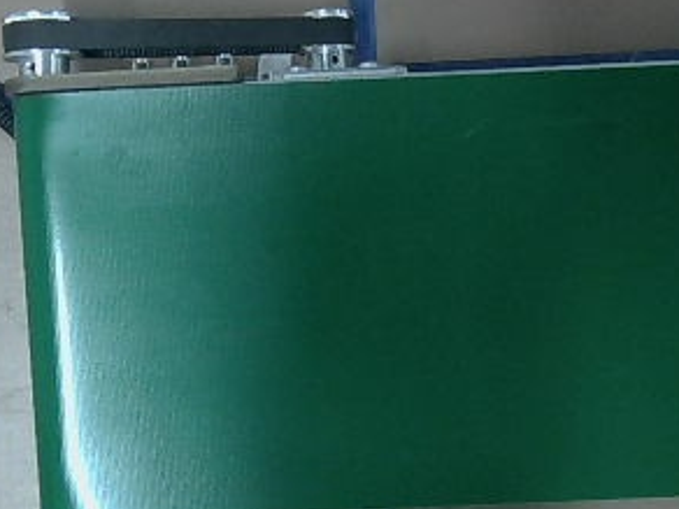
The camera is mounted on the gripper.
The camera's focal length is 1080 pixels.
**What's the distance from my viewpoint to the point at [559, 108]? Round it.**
roughly 37 centimetres

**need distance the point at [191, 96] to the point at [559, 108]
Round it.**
roughly 12 centimetres

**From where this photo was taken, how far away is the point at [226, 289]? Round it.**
roughly 37 centimetres

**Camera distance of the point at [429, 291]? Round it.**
roughly 37 centimetres

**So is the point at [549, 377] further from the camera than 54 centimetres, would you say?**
no

